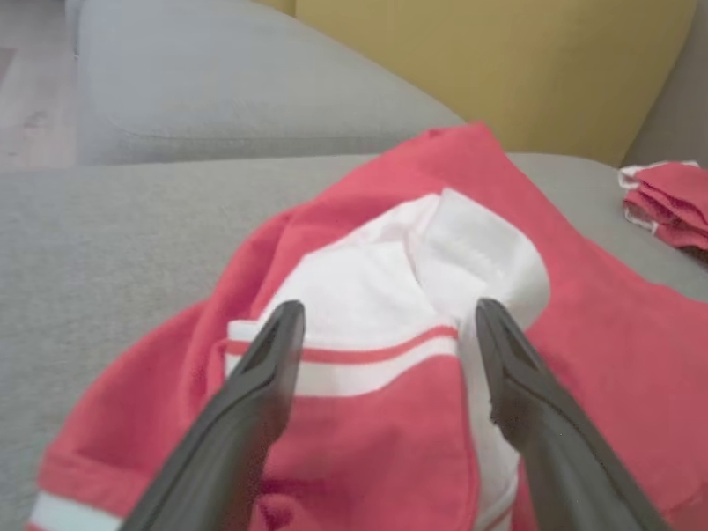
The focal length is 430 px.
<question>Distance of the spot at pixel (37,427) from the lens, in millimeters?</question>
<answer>144 millimeters from the camera.</answer>
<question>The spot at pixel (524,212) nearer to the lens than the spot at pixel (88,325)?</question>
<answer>No</answer>
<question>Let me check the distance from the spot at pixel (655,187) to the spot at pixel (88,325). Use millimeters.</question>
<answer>About 424 millimeters.</answer>
